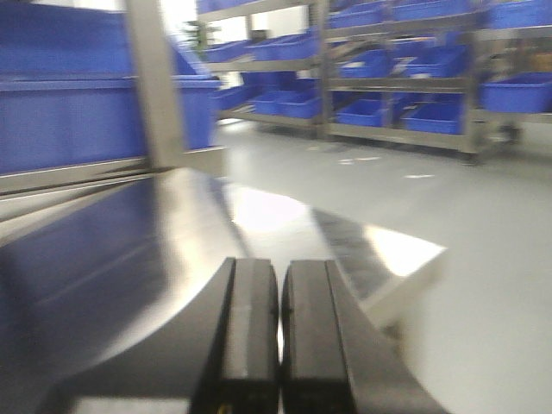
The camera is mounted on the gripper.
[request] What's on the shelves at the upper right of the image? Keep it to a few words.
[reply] Blue plastic bins
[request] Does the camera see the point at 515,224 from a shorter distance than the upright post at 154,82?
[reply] No.
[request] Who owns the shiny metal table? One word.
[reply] Unknown
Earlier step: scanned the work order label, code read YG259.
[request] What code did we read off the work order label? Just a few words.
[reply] Code YG259
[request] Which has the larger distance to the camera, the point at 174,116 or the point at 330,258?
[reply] The point at 174,116.
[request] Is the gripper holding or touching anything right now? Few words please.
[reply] No, nothing visible
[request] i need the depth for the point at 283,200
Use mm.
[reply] Roughly 608 millimeters.
